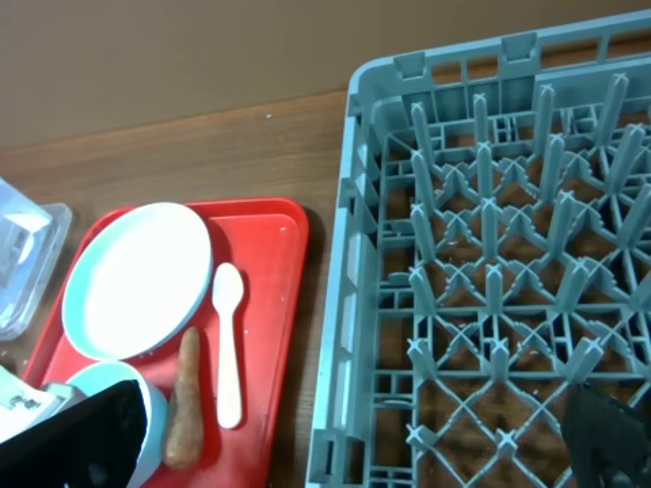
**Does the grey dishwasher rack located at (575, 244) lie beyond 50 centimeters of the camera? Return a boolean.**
False

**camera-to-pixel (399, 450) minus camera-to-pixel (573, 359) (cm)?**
5 centimeters.

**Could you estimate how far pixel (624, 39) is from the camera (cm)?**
35 centimeters.

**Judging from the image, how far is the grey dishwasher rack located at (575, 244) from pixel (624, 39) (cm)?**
18 centimeters.

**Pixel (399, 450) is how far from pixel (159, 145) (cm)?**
50 centimeters.

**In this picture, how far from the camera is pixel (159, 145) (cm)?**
62 centimeters.

